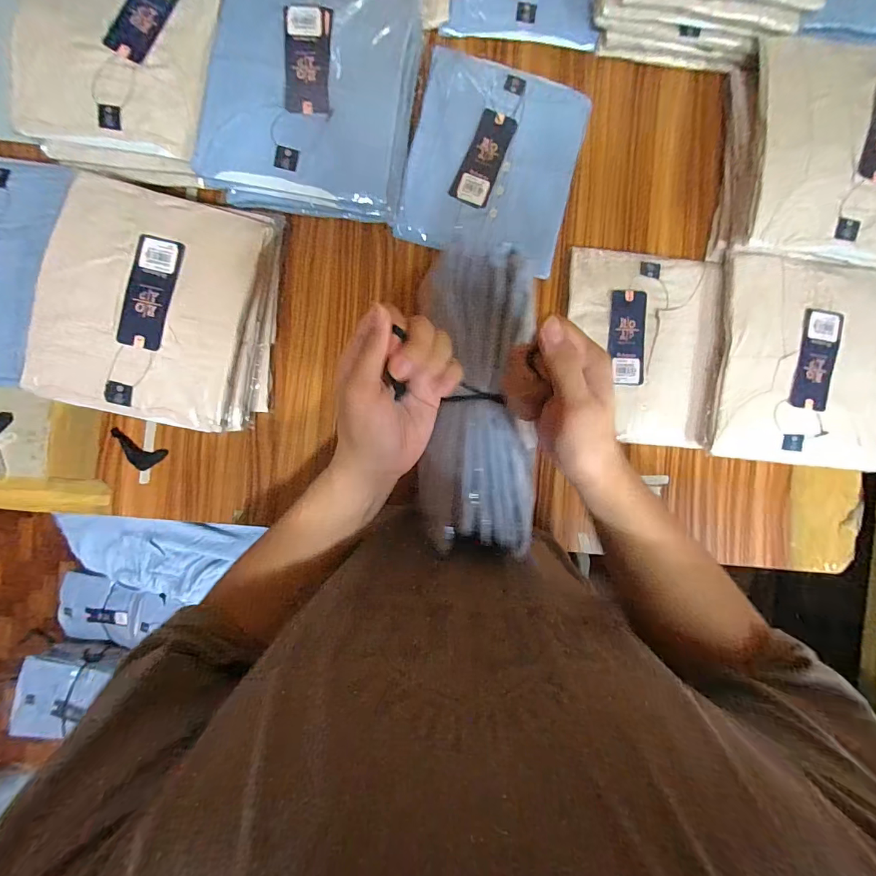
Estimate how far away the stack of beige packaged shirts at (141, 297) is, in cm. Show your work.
Edge pixels: (3, 219), (283, 219)
Physical size ≈ 32.7 cm
Size in the image = 283 − 3 = 280 px
Focal length ≈ 420 px
Depth = focal length × physical size ÷ size in the image = 420 × 32.7 ÷ 280 = 49.1 cm
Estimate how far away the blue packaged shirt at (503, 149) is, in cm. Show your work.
Edge pixels: (489, 60), (441, 250)
Physical size ≈ 25.2 cm
Size in the image = √((489 − 441)² + (250 − 60)²) = 196 px
Depth = focal length × physical size ÷ size in the image = 420 × 25.2 ÷ 196 = 54.0 cm
